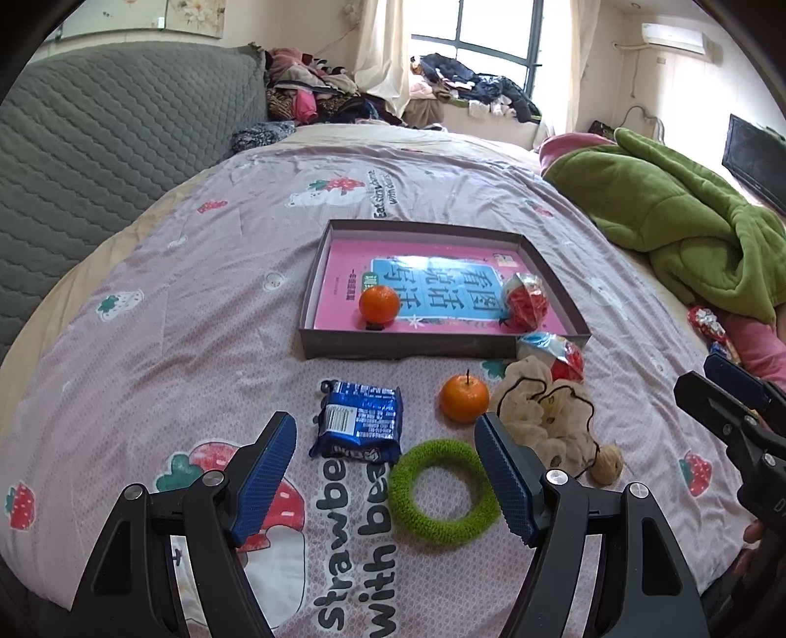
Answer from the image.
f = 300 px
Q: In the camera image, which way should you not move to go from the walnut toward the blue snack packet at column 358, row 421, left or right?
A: right
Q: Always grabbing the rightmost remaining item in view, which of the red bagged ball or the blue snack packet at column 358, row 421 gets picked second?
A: the blue snack packet
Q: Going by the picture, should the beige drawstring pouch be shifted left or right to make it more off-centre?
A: right
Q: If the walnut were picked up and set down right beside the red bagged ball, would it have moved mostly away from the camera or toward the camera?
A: away from the camera
